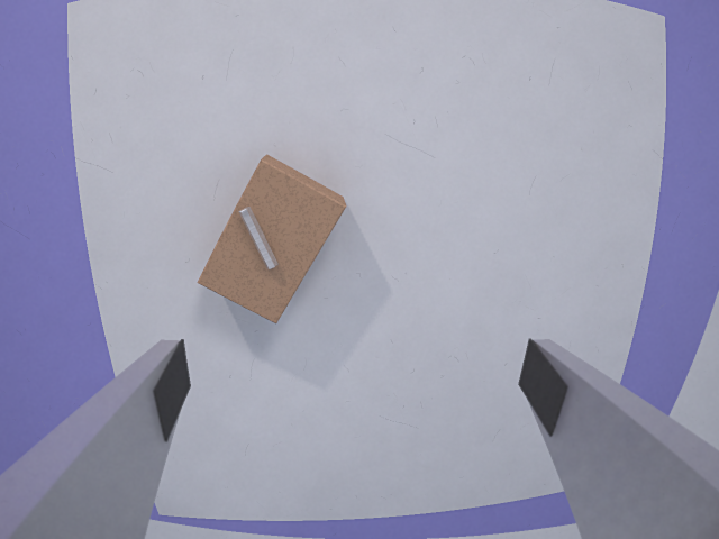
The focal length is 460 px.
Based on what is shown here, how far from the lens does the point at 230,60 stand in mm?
210

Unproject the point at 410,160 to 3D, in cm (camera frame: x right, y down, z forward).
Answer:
(2.7, -5.7, 23.6)

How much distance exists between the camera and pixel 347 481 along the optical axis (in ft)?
1.005

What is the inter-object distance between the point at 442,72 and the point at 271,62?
0.088 metres

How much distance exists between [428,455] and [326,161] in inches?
8.31

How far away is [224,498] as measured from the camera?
0.304 meters

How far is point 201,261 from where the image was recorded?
0.799ft

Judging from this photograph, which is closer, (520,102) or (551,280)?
(520,102)

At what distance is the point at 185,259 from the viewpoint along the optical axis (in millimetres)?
242

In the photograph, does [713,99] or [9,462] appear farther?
[9,462]

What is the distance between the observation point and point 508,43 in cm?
22.0

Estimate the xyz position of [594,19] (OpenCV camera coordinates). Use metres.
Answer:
(0.140, -0.144, 0.217)

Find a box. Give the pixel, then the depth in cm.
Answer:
[287, 233], 21.5 cm

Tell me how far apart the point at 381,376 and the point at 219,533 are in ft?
4.409

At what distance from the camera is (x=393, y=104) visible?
22.6 cm

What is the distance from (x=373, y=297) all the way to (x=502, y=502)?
21.9 centimetres

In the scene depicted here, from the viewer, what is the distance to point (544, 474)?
1.069 feet
